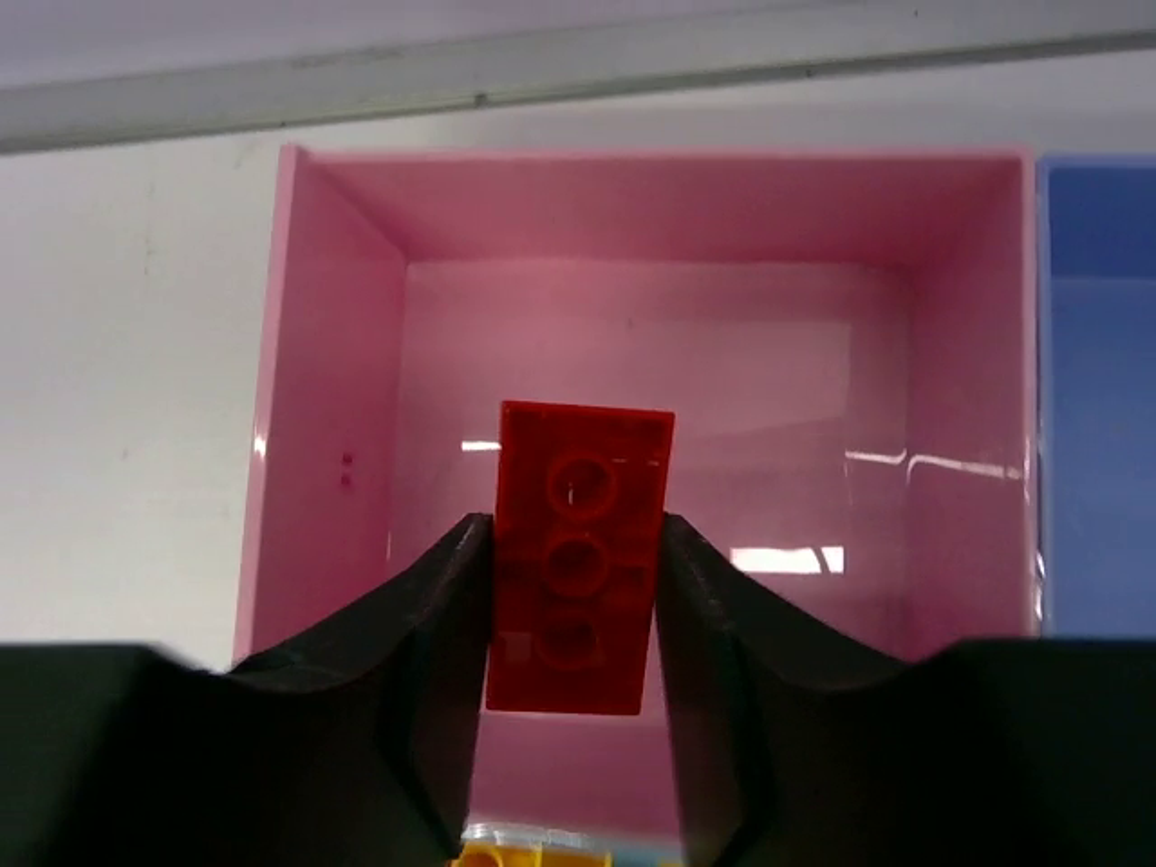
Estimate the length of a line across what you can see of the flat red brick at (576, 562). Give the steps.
Actual size ≈ 5.9 cm
Edge pixels: (567, 712), (587, 407)
Size in the image = √((587 − 567)² + (712 − 407)²) = 306 px
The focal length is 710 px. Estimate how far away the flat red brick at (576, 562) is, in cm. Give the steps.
Depth = focal length × actual size / size in the image = 710 × 5.9 / 306 = 13.7 cm
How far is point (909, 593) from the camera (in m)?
0.20
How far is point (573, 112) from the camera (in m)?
0.24
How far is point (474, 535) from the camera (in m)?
0.13
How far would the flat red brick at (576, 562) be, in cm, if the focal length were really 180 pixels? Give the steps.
Depth = focal length × actual size / size in the image = 180 × 5.9 / 306 = 3.5 cm
